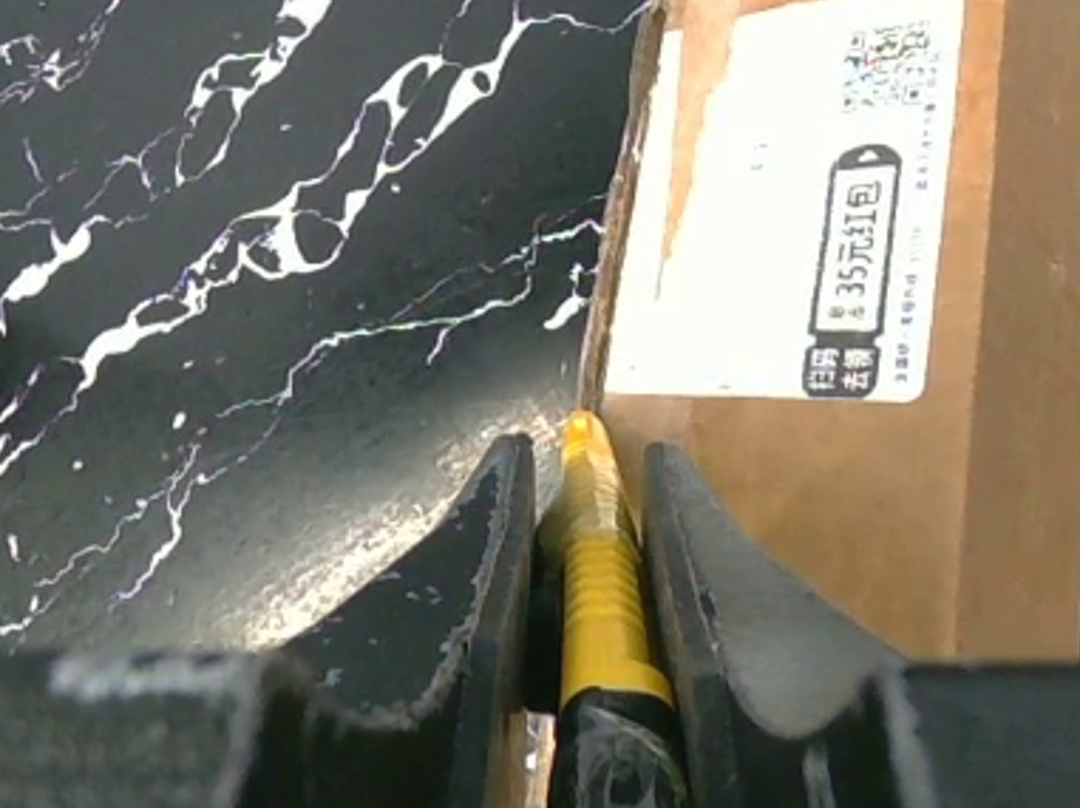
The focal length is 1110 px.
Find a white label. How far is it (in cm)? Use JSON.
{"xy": [792, 287], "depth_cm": 19.2}
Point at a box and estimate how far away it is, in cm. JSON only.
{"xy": [848, 301], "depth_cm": 18.6}
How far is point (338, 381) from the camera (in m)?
0.288
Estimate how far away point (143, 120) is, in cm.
32.0
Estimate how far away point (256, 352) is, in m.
0.294
